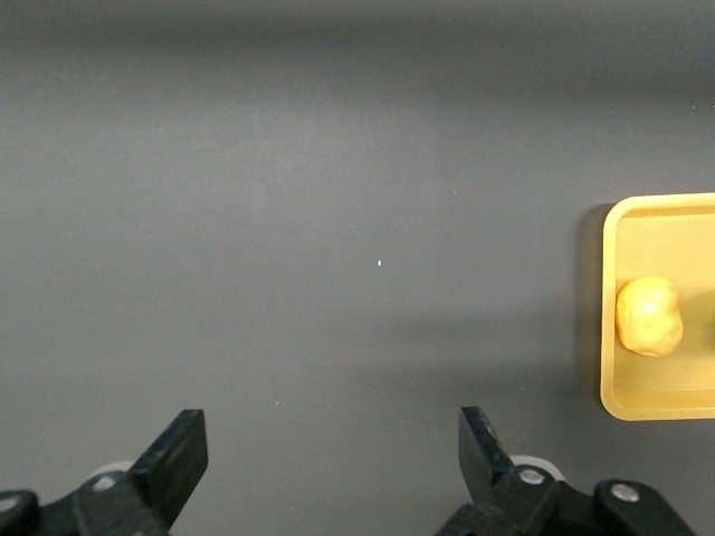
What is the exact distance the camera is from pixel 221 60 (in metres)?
0.505

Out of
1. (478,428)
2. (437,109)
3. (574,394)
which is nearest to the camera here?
(478,428)

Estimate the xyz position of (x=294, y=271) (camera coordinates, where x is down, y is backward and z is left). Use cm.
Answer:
(-0.1, -53.0, 8.1)

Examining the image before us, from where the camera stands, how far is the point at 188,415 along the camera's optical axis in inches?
5.55

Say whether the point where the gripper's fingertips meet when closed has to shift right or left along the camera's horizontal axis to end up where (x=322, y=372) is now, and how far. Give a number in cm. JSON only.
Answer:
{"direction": "left", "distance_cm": 3.8}

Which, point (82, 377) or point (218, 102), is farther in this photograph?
point (82, 377)

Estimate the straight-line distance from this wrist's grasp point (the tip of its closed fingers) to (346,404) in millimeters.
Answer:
397

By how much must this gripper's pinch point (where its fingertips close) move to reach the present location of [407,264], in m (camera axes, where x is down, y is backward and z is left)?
(-0.073, -0.362, -0.066)

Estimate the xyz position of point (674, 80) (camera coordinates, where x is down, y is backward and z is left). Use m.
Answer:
(-0.221, -0.495, -0.361)

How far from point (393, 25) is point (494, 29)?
0.380ft

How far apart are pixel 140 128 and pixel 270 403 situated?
0.373 m

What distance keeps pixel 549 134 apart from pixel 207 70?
1.342 ft

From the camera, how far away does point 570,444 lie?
54.6 cm

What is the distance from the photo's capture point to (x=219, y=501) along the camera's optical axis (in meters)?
0.567

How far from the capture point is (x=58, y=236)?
1.747 feet

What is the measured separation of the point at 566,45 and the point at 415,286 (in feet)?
1.079

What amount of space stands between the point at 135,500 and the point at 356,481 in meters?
0.514

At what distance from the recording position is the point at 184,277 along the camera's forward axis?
0.534m

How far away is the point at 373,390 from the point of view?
0.544 meters

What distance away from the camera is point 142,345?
21.48 inches

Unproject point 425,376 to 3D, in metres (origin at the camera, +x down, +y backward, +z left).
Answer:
(0.130, -0.541, -0.080)

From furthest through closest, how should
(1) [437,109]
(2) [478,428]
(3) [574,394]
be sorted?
1. (3) [574,394]
2. (1) [437,109]
3. (2) [478,428]

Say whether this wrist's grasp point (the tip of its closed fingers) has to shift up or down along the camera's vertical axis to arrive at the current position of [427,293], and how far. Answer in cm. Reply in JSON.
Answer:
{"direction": "up", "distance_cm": 3.7}

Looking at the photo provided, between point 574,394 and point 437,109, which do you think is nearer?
point 437,109

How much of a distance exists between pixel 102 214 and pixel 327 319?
1.004ft

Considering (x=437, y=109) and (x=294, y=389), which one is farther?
(x=294, y=389)

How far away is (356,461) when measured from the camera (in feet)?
1.823
